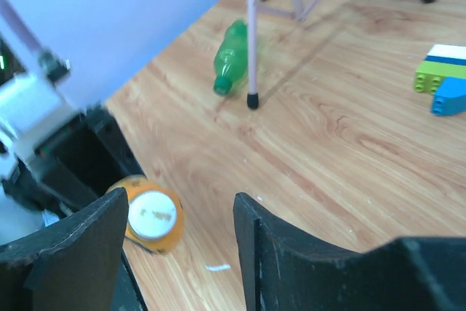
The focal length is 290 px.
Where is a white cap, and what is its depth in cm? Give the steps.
Location: (151, 207)
Opposite edges: (152, 191), (152, 239)
Span in the image = 239 − 191 = 48 px
True span ≈ 3.1 cm
Distance = focal length × true span ÷ span in the image = 290 × 3.1 ÷ 48 = 18.7 cm
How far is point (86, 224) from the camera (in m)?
0.095
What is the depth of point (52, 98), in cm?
18.3
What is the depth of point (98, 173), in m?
0.261
